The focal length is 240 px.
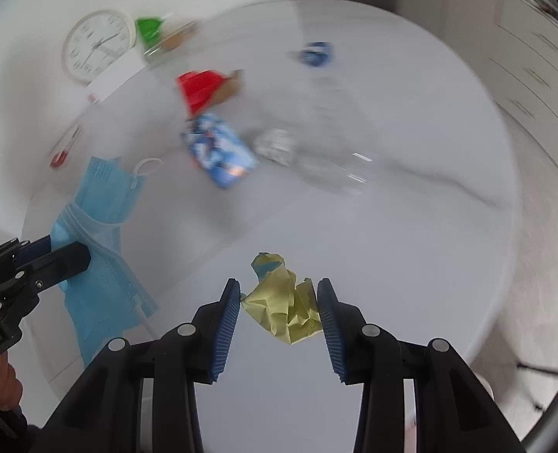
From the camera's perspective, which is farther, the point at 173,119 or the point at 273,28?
the point at 273,28

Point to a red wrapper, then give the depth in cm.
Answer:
[199,87], 31.5 cm

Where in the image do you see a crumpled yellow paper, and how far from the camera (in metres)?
[284,300], 0.107 metres

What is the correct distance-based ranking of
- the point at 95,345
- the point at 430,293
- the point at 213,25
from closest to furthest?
the point at 95,345, the point at 430,293, the point at 213,25

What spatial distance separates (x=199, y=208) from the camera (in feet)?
0.812

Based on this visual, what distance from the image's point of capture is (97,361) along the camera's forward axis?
0.051 m

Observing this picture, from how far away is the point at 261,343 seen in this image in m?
0.182

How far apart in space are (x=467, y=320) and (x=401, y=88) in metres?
0.289

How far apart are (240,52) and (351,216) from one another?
40.1 centimetres

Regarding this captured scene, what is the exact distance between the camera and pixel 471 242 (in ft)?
0.552

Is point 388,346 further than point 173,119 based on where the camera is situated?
No

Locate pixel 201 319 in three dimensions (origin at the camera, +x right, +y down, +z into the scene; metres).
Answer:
(-0.030, 0.036, 0.084)

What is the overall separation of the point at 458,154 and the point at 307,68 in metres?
0.248

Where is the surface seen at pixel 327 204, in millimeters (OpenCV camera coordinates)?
(44, -20, 216)

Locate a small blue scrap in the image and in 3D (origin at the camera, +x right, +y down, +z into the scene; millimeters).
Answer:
(315, 54), at (55, -257, 288)

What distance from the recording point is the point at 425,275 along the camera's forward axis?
0.171 metres

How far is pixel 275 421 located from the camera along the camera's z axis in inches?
5.97

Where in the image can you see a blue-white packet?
[220, 149]

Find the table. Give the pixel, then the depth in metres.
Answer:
[414,262], 0.178 metres

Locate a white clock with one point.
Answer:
(98, 45)

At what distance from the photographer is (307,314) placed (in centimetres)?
10.9

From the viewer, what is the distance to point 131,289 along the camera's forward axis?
107 millimetres

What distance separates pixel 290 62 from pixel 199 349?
15.79 inches
